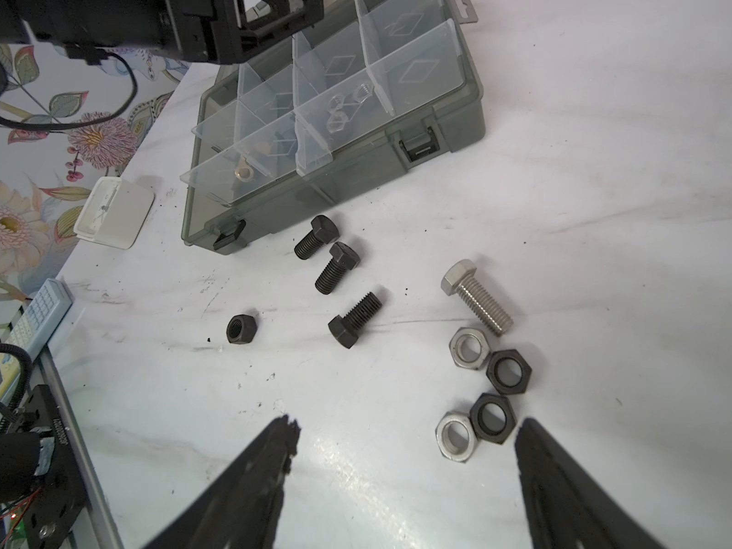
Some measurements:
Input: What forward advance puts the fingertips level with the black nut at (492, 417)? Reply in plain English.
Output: The black nut at (492, 417) lies ahead of the gripper tips, along the gripper axis, by 6.4 cm.
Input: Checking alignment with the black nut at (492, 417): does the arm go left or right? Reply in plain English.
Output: The black nut at (492, 417) is positioned to the gripper's right.
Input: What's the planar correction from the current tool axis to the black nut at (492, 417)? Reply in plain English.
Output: The alignment correction needed for the black nut at (492, 417) in the gripper's own frame is 5.8 cm to the right and 7.7 cm down.
